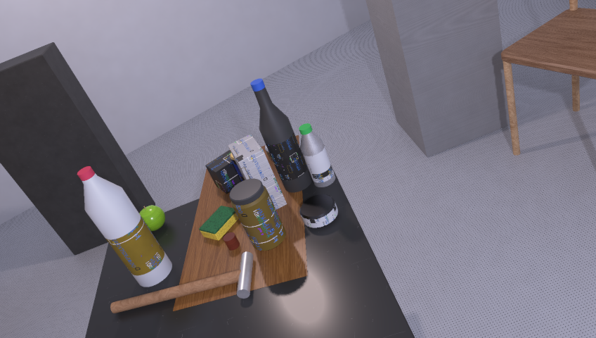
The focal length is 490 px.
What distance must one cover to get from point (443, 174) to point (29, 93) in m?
1.805

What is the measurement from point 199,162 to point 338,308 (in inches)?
84.62

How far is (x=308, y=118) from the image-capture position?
2.917m

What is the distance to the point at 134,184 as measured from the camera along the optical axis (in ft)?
8.161

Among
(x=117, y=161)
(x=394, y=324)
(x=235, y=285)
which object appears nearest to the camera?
(x=394, y=324)

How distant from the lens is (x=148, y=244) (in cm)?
109.6

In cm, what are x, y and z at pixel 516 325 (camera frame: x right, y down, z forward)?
(63.8, 45.6, 141.8)

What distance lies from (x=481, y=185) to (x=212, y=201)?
114.4cm

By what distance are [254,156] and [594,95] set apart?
1802 mm

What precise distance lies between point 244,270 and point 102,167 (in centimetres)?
154.0

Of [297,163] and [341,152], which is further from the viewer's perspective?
[341,152]

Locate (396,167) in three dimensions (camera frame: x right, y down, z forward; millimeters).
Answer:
(450, -5, 2230)

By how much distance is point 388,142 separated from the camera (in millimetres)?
2421

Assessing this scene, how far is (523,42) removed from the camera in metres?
1.812

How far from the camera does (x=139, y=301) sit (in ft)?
3.503

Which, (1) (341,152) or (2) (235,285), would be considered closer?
(2) (235,285)

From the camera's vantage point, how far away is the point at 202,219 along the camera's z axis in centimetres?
128.7

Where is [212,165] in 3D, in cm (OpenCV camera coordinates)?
(-23.7, -1.1, 134.7)

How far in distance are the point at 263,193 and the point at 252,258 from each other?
0.150 meters

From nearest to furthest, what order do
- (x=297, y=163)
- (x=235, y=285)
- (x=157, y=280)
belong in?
1. (x=235, y=285)
2. (x=157, y=280)
3. (x=297, y=163)

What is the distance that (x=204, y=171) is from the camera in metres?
2.811

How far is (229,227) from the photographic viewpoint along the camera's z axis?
3.968 feet

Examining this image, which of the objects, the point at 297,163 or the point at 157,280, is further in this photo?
the point at 297,163
